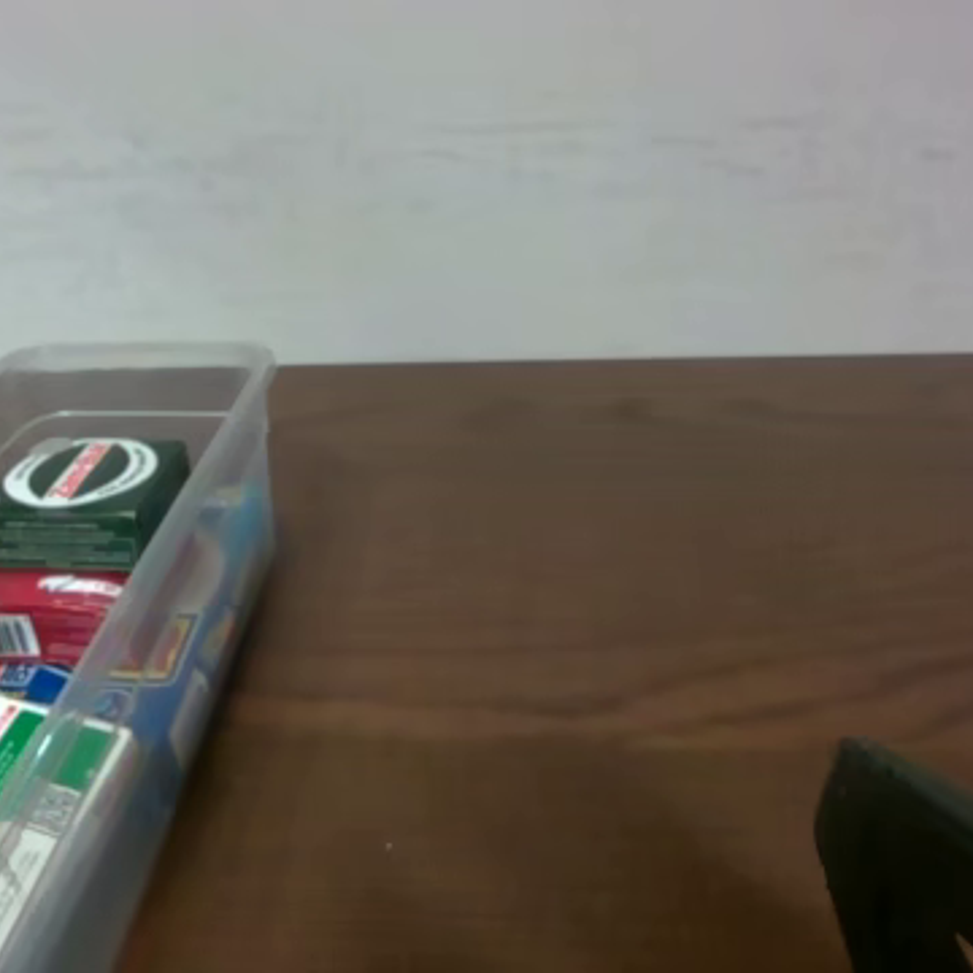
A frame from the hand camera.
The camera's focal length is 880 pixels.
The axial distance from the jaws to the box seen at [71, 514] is nineteen centimetres.
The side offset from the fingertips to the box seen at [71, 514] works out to eleven centimetres to the left.
